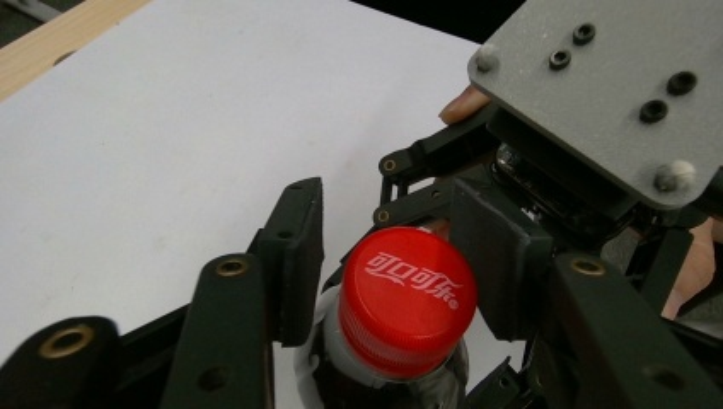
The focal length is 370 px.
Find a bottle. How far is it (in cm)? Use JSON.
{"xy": [381, 360], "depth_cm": 8.7}
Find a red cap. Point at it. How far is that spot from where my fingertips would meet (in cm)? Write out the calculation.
Where the fingertips would meet: at (395, 225), depth: about 11.2 cm
Red cap: at (408, 300), depth: about 8.5 cm
Forward = object depth - fingertip depth = 8.5 - 11.2 = -2.7 cm
Right of the fingertips: about 0.1 cm
Down from the fingertips: about 1.6 cm
Total distance = sqrt(forward^2 + right^2 + down^2) = sqrt((-2.7)^2 + 0.1^2 + 1.6^2) = 3.1 cm
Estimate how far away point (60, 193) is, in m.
0.290
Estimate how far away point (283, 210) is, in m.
0.088
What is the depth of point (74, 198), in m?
0.289
